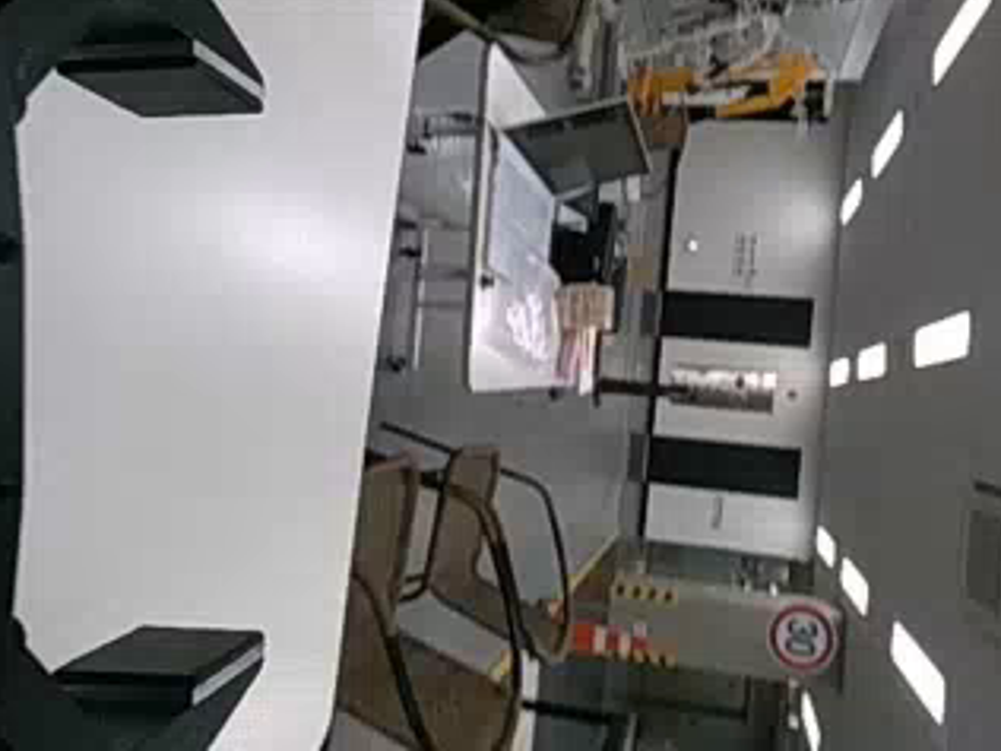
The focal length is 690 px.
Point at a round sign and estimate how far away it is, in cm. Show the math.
Pixel: (799, 625)
Endpoints: (779, 614), (826, 661)
Size in the image = sqrt((826 - 779)**2 + (661 - 614)**2) = 66 px
Actual size ~ 43.0 cm
Distance from the camera = focal length * actual size / size in the image = 690 * 43.0 / 66 = 449.5 cm
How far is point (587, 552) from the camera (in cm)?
653.7
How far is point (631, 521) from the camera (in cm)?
1028.2
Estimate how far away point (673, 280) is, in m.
10.512
